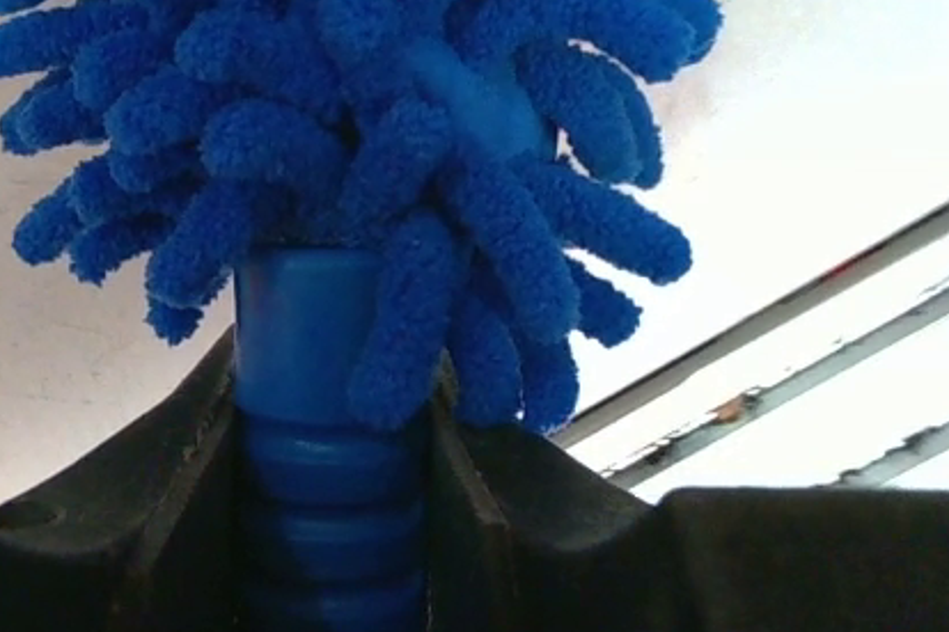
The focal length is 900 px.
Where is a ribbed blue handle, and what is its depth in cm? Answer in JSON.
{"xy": [333, 617], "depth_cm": 10.2}
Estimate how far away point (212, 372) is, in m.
0.122
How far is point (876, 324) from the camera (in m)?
0.216
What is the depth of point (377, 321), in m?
0.103
